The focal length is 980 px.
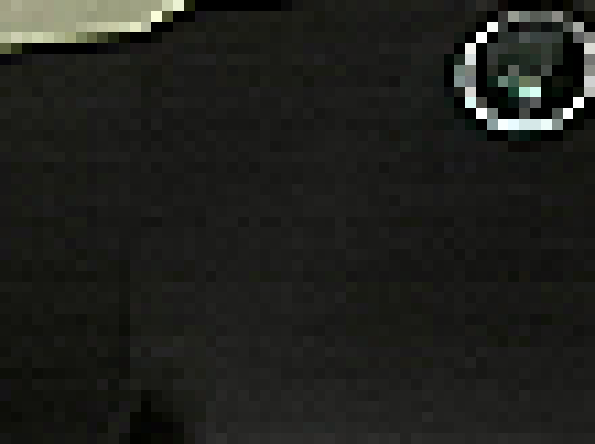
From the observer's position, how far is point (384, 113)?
0.451 meters

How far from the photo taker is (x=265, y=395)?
0.421 meters

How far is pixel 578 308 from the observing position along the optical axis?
42.4cm

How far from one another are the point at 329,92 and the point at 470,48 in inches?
2.36

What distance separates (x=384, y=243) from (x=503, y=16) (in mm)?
108

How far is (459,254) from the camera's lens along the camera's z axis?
43.4cm

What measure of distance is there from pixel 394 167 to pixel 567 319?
94 mm

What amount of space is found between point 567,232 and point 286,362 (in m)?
0.125

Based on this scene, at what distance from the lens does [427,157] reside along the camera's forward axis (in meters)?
0.444

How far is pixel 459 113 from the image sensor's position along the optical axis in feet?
1.467

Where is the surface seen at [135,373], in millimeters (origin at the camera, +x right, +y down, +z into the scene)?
(-71, 67, 425)

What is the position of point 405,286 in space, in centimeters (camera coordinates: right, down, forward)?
(4.4, 2.8, 43.2)

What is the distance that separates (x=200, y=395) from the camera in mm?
421

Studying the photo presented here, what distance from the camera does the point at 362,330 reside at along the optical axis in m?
0.428

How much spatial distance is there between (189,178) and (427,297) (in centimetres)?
11.7

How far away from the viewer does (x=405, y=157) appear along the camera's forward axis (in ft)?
1.462

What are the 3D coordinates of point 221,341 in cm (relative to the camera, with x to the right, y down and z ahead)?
(-3.3, 5.2, 42.8)

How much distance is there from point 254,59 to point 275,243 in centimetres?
8.8
